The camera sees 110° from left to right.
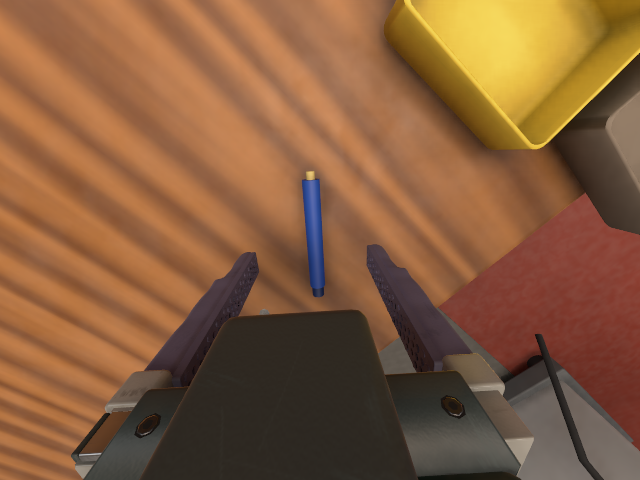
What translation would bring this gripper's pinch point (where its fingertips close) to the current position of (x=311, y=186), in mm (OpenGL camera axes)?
(-1, 60, -25)

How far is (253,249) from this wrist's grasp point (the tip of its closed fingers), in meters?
0.088

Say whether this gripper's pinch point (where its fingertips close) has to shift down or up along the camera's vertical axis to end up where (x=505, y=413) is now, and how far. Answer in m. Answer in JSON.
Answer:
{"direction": "down", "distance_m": 0.030}

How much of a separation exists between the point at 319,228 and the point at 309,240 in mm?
15

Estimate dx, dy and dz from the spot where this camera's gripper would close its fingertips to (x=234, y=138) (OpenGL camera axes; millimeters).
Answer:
(-67, 101, -25)

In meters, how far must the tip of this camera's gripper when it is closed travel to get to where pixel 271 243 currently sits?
0.075

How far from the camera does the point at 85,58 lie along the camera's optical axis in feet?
0.558

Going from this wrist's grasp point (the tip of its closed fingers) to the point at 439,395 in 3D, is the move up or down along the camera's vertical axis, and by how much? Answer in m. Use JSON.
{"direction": "down", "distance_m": 0.022}

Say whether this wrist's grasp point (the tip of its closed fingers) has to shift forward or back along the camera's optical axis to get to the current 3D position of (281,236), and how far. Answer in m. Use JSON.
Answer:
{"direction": "forward", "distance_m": 0.058}

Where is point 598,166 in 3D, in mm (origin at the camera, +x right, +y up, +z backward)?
(226, 60, -183)

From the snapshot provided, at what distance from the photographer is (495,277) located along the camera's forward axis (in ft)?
3.751

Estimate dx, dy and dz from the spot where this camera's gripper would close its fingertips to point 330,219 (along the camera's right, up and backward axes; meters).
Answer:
(0.016, 0.034, -0.053)

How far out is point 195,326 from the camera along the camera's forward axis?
0.304 ft

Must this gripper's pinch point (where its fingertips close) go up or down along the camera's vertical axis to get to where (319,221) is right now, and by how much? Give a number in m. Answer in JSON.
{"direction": "up", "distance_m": 0.031}

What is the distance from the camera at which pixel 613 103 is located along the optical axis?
0.157 metres

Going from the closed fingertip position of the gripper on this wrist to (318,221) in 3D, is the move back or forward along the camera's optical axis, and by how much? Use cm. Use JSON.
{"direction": "forward", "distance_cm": 3.8}

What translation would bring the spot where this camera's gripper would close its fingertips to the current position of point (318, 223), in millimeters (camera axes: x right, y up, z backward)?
(4, 29, -39)

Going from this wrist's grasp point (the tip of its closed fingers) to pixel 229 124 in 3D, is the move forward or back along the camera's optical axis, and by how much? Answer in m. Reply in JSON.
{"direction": "forward", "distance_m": 0.021}

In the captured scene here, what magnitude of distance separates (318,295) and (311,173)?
12.3 cm
